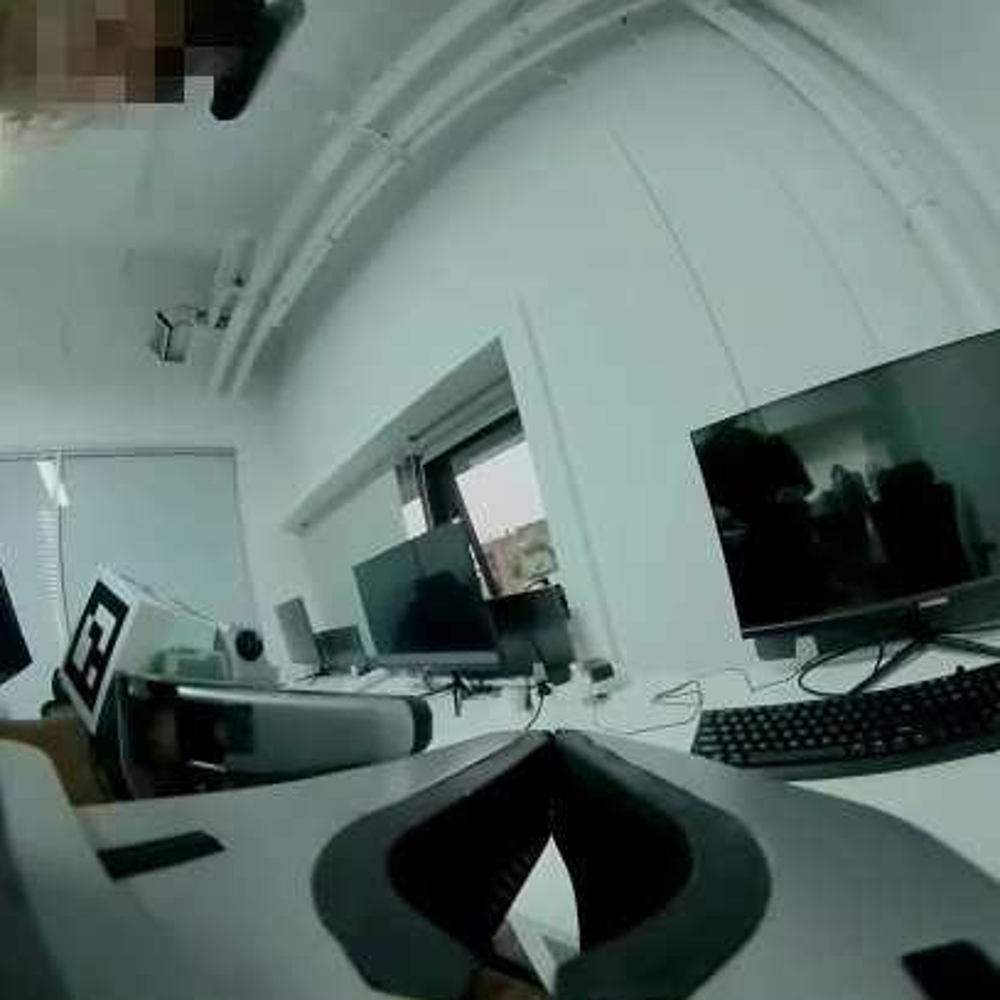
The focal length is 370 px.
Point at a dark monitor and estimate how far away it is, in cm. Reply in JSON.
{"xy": [426, 608], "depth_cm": 98.0}
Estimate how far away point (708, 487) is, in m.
0.602
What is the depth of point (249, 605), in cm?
210.4
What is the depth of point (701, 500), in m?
0.821
